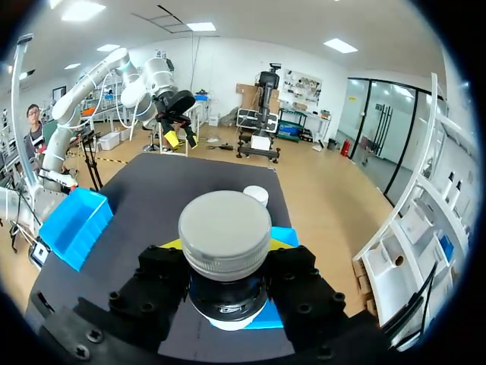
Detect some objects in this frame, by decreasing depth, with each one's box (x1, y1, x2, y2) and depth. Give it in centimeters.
- cardboard box: [236, 84, 279, 114], 351.0 cm
- red fire extinguisher: [341, 139, 351, 157], 335.5 cm
- white plastic bin: [119, 129, 131, 141], 262.9 cm
- white plastic bin: [99, 132, 120, 151], 225.3 cm
- white round lid: [243, 186, 269, 202], 24.0 cm
- white round lid: [178, 191, 271, 281], 6.8 cm

